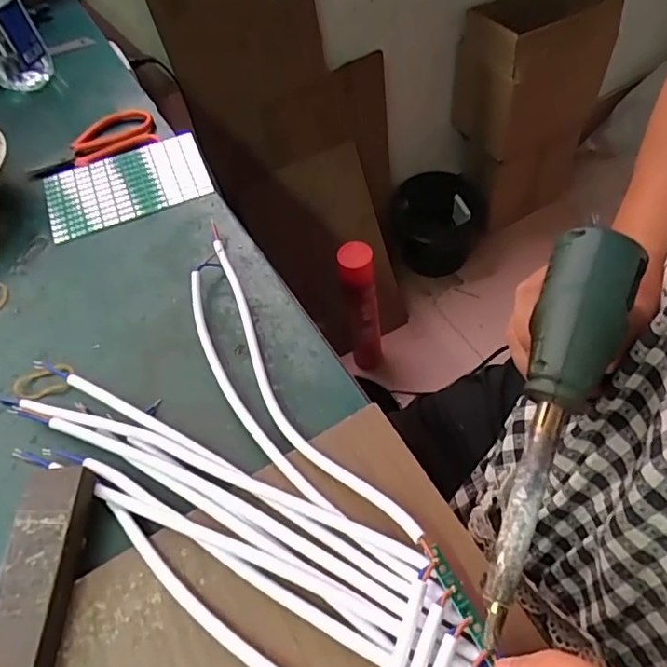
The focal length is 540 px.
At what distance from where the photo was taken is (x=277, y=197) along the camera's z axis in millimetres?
941

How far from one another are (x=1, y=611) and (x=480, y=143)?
1.013m

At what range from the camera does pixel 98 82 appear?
527 millimetres

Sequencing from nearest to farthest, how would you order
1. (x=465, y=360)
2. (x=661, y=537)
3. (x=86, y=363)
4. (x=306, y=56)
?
(x=661, y=537)
(x=86, y=363)
(x=306, y=56)
(x=465, y=360)

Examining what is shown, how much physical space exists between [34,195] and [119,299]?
153mm

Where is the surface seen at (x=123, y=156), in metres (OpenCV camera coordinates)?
(-0.176, -0.149, 0.454)

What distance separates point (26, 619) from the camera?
25.6cm

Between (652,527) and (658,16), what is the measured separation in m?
1.299

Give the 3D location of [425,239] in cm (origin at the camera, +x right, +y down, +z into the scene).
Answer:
(19.7, -20.1, 112.5)

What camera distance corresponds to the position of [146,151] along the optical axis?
0.452 metres

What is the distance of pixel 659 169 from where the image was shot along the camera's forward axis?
0.334 meters

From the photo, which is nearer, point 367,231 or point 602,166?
point 367,231

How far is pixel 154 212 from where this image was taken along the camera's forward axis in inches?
17.01

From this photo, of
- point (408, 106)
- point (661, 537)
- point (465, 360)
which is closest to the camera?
point (661, 537)

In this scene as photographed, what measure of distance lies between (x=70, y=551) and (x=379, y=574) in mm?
152

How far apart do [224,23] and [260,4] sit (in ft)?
0.222

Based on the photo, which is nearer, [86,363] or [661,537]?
[661,537]

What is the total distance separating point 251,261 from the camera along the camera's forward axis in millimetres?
393

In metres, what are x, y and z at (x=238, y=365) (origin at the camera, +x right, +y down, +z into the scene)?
(-0.060, 0.020, 0.346)

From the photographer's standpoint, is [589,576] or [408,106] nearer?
[589,576]

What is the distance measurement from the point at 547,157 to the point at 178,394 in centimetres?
101.5

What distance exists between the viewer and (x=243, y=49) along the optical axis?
78.3cm

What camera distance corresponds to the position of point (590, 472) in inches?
11.23
